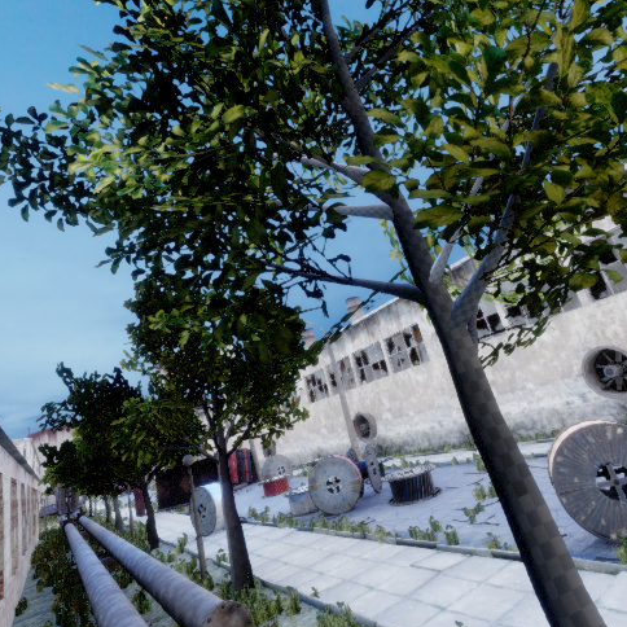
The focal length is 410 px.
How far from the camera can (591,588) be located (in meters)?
6.52

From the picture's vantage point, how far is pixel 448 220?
2606mm

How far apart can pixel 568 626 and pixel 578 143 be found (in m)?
3.09

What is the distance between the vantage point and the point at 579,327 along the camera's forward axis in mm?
18528

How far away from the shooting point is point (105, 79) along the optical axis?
3819 millimetres

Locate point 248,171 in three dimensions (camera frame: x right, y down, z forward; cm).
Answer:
(-61, -134, 384)

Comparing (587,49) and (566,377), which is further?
(566,377)

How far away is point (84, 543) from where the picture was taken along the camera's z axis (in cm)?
1757

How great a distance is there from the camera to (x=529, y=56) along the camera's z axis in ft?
6.93

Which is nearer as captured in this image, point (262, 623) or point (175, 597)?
point (175, 597)

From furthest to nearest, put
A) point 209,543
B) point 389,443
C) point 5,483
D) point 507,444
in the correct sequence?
point 389,443 > point 209,543 > point 5,483 > point 507,444

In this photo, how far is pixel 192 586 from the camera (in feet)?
25.0

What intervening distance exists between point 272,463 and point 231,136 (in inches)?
1184

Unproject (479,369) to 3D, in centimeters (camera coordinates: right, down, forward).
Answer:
(132, 44, 327)

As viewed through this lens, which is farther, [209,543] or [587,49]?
[209,543]

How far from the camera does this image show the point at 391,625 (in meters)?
7.15

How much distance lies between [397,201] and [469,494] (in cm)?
1328

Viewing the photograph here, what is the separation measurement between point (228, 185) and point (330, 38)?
2161 millimetres

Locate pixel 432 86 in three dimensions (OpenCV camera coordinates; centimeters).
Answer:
(122, -235, 409)

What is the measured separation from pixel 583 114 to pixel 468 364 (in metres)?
1.90

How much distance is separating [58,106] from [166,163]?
134cm

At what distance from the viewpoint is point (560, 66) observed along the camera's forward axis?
1.87 m

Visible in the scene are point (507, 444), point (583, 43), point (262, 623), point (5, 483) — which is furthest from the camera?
point (5, 483)
